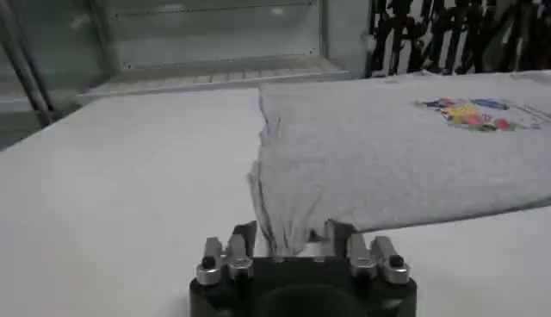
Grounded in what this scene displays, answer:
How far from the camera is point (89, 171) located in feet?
1.095

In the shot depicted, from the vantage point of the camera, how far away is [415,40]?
0.967 meters

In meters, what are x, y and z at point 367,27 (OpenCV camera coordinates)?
(0.266, -0.392, 0.825)

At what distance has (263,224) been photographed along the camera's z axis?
24.0 cm

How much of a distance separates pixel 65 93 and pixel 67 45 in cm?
18.0

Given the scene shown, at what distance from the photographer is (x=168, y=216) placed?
0.843 ft

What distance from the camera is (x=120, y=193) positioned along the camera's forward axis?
29.2cm

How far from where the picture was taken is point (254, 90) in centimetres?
60.9

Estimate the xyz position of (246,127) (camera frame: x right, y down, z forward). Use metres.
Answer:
(-0.045, -0.054, 0.433)

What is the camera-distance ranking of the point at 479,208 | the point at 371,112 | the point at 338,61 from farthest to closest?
the point at 338,61 > the point at 371,112 > the point at 479,208

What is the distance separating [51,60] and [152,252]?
2.935 feet

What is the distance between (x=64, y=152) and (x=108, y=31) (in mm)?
997

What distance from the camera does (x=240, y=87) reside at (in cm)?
94.3

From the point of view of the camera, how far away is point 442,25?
1045 mm

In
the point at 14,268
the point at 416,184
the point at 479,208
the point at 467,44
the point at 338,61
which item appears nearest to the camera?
the point at 14,268

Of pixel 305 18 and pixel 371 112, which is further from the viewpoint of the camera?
pixel 305 18

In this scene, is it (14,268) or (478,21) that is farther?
(478,21)

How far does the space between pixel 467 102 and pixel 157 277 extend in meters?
0.528

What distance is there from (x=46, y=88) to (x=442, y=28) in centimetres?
131.7

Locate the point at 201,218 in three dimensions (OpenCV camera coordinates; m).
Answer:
(-0.066, 0.050, 0.253)

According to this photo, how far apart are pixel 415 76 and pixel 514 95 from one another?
195 mm

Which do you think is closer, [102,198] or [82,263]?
[82,263]

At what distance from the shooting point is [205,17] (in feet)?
3.833
